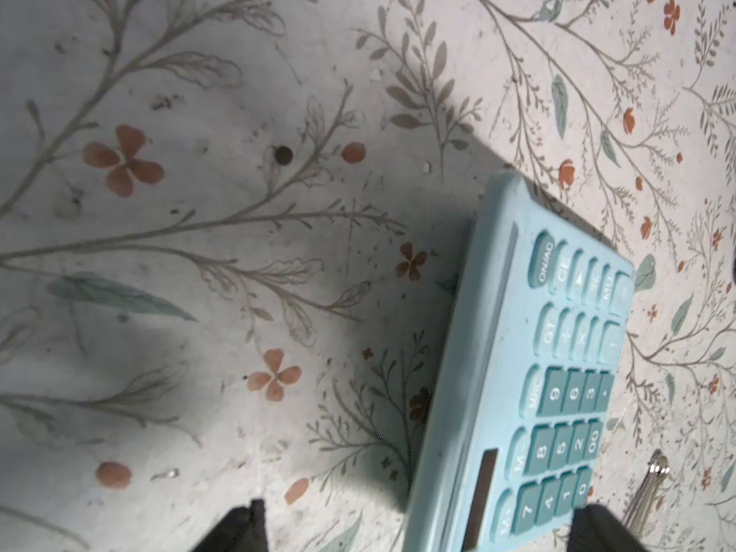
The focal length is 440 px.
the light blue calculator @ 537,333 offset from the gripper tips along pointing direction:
0.065 m
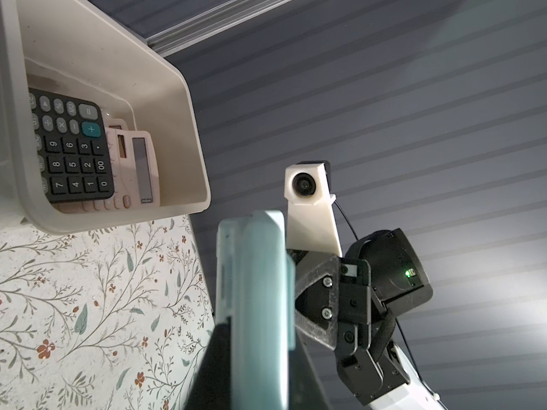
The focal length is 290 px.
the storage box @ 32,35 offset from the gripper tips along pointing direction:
0.269 m
